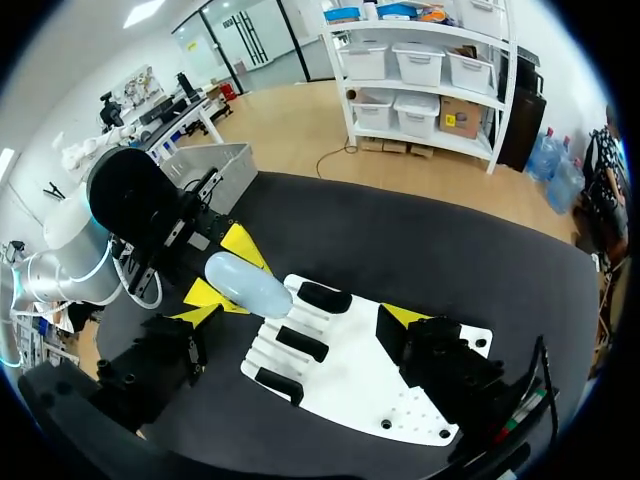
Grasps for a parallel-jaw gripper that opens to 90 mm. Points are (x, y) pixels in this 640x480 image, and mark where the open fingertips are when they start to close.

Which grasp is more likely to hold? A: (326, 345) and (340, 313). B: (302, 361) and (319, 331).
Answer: B

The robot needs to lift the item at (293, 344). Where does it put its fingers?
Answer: [[298, 359], [313, 328]]

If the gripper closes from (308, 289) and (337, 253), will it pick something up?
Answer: No

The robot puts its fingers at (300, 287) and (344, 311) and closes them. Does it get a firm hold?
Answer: No

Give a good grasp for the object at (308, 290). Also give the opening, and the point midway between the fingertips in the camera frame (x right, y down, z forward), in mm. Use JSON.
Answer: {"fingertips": [[317, 318], [334, 283]], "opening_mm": 49, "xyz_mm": [23, 83, 249]}

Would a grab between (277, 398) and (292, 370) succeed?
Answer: Yes

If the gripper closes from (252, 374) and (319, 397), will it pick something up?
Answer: Yes

